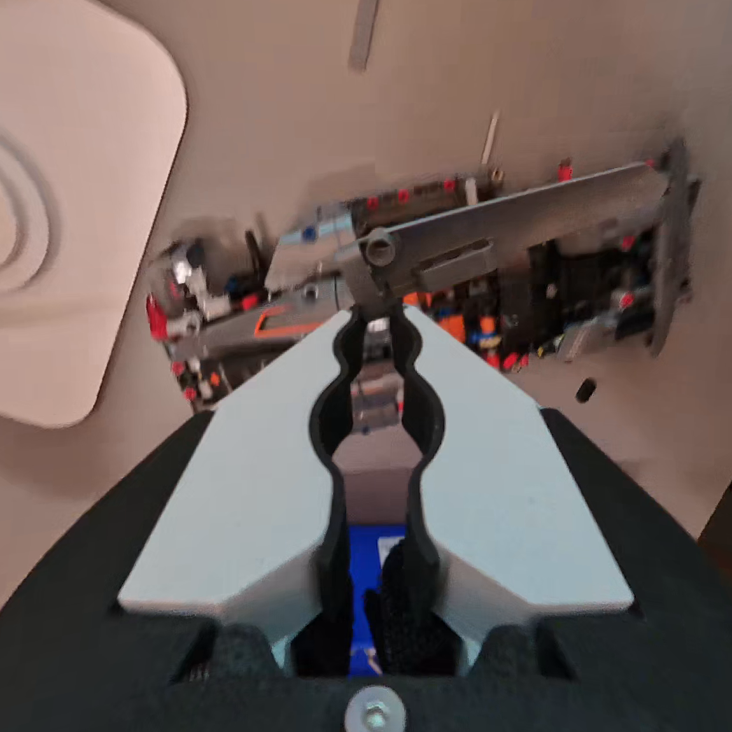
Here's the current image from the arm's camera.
Tell which is farther away: the spot at pixel (696, 206) or the spot at pixel (4, 626). Format: JSON
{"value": "spot at pixel (696, 206)"}
Between the spot at pixel (144, 149) and the spot at pixel (678, 480), which is further from where the shot was taken? Format: JSON
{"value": "spot at pixel (678, 480)"}
Range to the spot at pixel (432, 225)? In metres, please. Format: JSON
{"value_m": 0.134}
